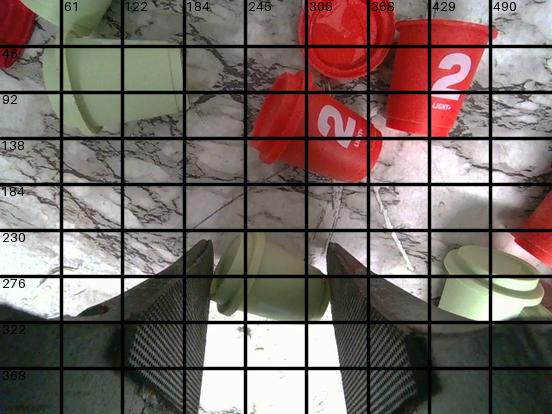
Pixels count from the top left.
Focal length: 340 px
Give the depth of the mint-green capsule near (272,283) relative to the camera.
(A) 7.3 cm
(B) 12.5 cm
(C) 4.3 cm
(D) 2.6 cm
(B)
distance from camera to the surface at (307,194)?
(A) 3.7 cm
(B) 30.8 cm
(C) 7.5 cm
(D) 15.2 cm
(D)
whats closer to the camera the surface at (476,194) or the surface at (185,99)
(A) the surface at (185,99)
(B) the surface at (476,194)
(A)
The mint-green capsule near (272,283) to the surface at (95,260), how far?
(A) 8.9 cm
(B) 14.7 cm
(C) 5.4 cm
(A)
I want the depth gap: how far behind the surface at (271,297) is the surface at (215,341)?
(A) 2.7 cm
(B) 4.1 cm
(B)
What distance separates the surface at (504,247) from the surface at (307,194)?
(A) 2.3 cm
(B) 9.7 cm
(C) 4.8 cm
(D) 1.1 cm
(B)
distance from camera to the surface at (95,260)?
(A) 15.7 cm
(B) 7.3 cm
(A)
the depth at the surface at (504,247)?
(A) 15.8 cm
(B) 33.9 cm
(A)
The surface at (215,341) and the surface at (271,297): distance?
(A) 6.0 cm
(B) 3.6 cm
(A)
